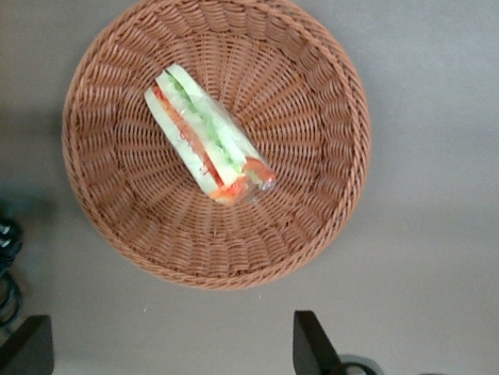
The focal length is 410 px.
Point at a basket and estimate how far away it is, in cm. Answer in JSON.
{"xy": [316, 204], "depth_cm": 42.3}
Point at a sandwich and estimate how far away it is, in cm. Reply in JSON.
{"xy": [209, 136], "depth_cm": 34.3}
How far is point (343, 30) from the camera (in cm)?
41.0
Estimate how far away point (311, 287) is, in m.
0.484
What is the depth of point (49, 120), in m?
0.448
